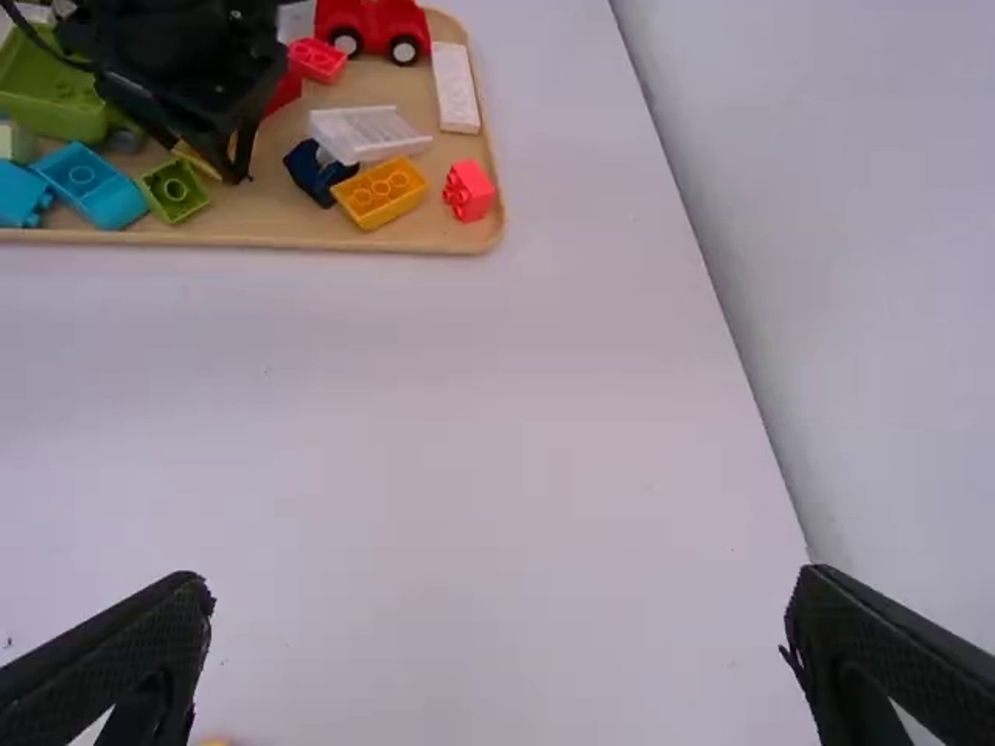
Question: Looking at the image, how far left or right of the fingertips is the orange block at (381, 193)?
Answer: 8.4 cm to the left

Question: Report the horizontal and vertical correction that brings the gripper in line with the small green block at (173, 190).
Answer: 21.2 cm to the left, then 1.3 cm up

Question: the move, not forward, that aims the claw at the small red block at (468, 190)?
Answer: 2.5 cm to the left, then 0.4 cm up

